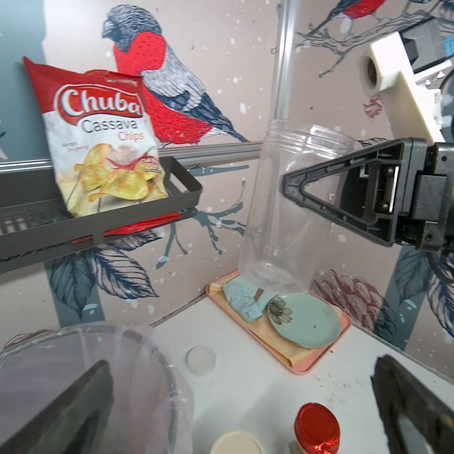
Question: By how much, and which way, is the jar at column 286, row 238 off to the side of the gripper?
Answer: 38 mm right.

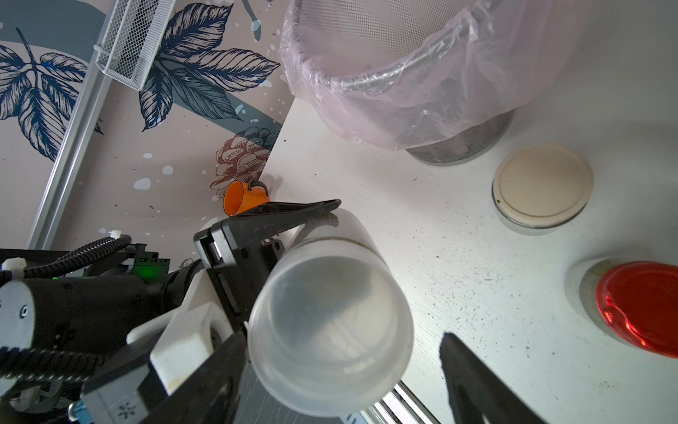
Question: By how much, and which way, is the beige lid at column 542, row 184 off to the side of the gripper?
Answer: 203 mm right.

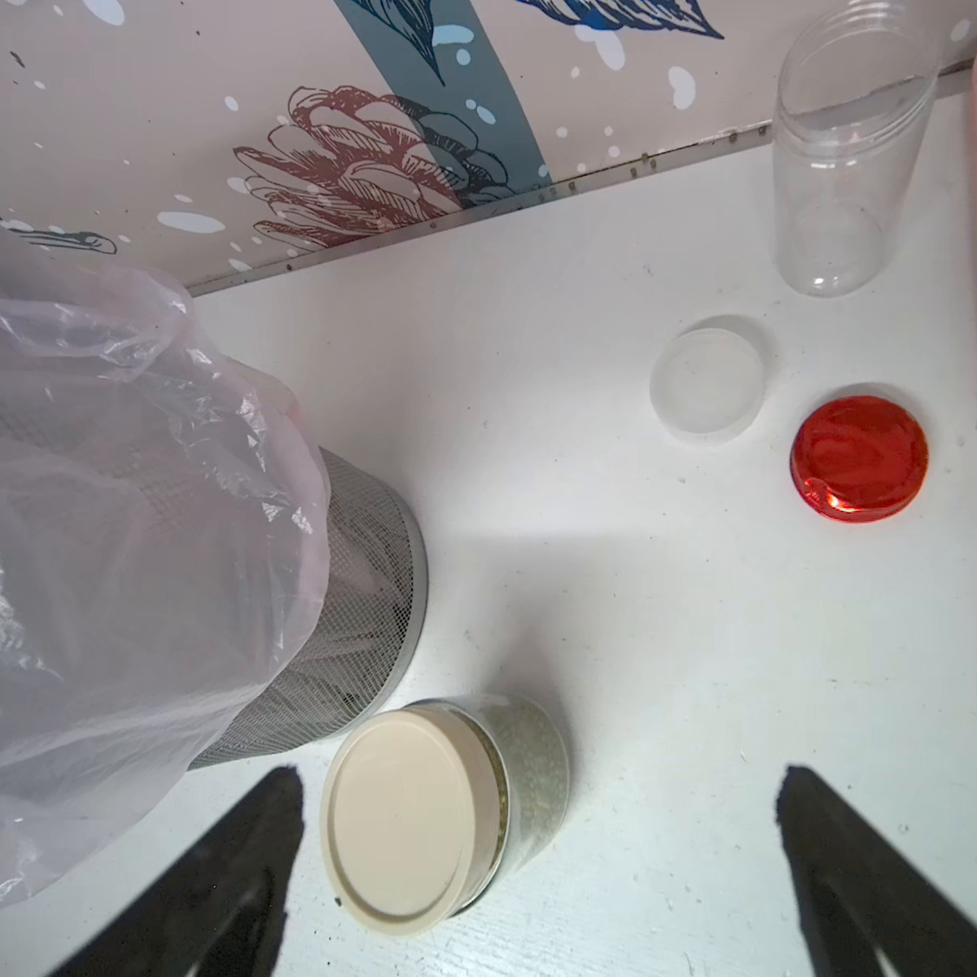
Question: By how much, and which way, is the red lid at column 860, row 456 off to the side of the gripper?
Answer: 169 mm right.

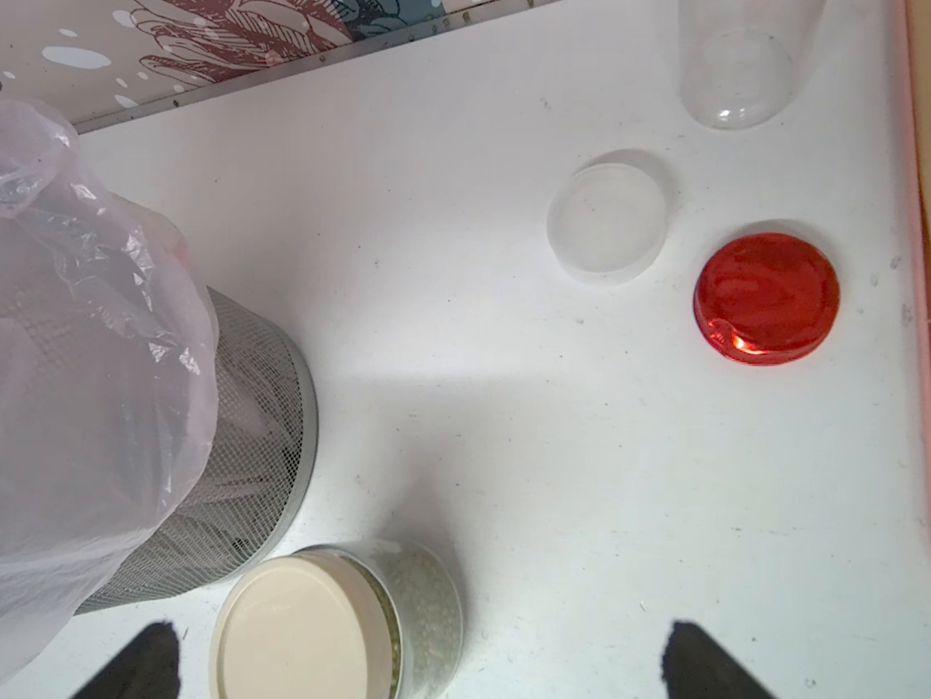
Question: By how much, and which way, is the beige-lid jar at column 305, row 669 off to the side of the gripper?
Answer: 46 mm left.

